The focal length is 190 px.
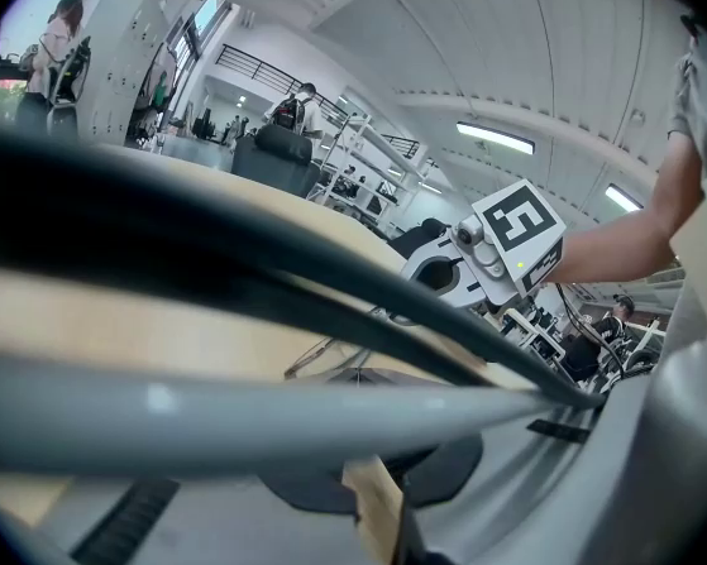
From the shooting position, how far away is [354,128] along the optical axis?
8.639ft

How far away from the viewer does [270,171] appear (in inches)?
37.97

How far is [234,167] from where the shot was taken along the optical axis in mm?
875

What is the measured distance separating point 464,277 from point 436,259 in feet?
0.134

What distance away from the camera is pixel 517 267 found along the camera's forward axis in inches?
5.33

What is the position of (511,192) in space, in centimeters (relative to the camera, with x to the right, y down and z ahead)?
(16.2, -9.1, 15.1)

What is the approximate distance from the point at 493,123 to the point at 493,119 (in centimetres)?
9.8

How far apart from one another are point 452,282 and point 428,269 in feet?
0.123

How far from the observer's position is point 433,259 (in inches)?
8.40

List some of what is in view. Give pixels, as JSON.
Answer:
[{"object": "glasses", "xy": [324, 355]}]

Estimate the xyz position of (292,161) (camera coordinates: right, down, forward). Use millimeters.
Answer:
(-366, -728, 997)

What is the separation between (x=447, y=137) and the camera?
306.3 cm

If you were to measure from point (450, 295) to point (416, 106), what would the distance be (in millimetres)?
4053

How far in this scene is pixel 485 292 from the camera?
0.543ft

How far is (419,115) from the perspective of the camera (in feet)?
9.253
